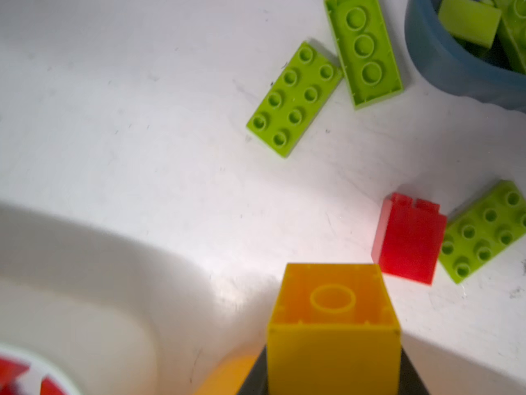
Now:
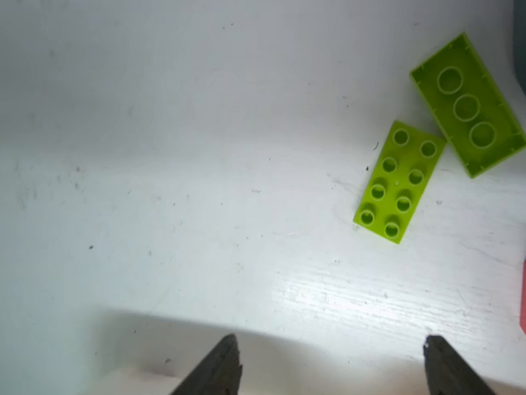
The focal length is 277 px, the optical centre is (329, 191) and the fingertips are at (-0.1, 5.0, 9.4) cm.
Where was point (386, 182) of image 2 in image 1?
[283, 94]
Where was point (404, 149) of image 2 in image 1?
[306, 67]
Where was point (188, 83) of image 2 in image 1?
out of view
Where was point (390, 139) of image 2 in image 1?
[296, 56]
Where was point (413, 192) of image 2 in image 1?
[306, 110]
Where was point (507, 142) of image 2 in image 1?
[388, 84]
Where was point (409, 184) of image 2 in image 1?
[304, 100]
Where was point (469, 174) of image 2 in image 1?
[354, 104]
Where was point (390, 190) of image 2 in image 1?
[286, 103]
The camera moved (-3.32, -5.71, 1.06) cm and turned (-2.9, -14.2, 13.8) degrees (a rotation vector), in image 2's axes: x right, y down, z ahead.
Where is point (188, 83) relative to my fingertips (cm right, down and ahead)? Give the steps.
Match in image 1: out of view, so can't triangulate
Depth ≈ 20.2 cm
Right of the camera ≈ -10.4 cm
Down from the camera ≈ -7.4 cm
Offset = (right, down, depth) - fingertips = (-10.4, -7.4, 20.2) - (-0.1, 5.0, 9.4) = (-10.3, -12.4, 10.8) cm
Would closing now pinch that exact spot? no
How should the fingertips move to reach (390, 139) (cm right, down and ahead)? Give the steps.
Match in image 1: (296, 56)
Lens distortion: small
Corrected for the turn = (296, 56) rotated by (2.9, 14.2, -13.8) degrees = (331, 44)
Parallax in y = 44 - 139 = -95 px
Pixels from centre = 44 - 191 = -147 px
Depth = (focal length · move down - pixels from centre · move ahead) / parallax = (277 · (-5.71) - (-147) · 1.06) / (-95) = (-1581.67 - (-155.82)) / (-95) = -1425.85 / (-95) = 15.0 cm
Right of the camera ≈ 3.3 cm
Down from the camera ≈ -2.6 cm
Offset = (right, down, depth) - fingertips = (3.3, -2.6, 15.0) - (-0.1, 5.0, 9.4) = (3.4, -7.6, 5.6) cm
Would closing now pinch that exact spot? no
